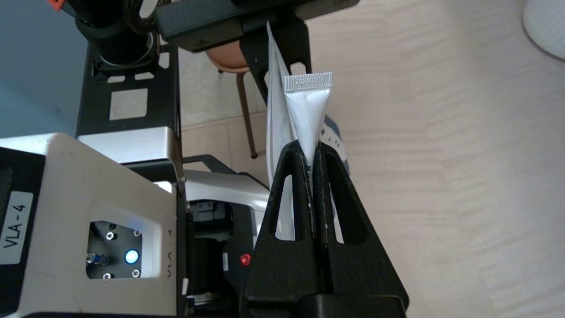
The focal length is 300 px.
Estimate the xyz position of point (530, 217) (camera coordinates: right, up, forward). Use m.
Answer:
(0.188, -0.045, 0.224)

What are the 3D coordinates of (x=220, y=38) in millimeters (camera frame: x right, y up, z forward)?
(-34, 66, 163)

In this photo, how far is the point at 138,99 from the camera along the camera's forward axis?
18.87 inches

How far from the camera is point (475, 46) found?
0.28 m

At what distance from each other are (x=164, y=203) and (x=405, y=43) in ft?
1.10

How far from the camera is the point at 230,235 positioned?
819 millimetres

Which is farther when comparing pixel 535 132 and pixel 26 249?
pixel 535 132

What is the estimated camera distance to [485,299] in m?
0.21

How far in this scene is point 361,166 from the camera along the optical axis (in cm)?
24.8

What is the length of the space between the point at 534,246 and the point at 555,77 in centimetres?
15.7

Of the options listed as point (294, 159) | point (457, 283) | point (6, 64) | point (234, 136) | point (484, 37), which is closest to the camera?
point (294, 159)

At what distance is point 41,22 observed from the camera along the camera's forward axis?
931 millimetres

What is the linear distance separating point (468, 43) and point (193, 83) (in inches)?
46.21

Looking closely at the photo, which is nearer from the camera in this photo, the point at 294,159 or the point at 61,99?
the point at 294,159

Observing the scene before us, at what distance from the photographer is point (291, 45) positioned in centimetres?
15.5

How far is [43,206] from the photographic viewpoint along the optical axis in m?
0.18

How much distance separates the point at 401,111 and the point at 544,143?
11.7 cm

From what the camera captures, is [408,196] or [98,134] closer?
[408,196]

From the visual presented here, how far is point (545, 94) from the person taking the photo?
25.9cm

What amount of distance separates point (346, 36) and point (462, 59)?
11.1 centimetres

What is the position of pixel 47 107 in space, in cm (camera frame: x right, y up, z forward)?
(-74.5, 16.5, 93.5)

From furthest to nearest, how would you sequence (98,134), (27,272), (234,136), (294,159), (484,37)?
(234,136) → (98,134) → (484,37) → (27,272) → (294,159)

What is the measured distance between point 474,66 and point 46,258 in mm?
365
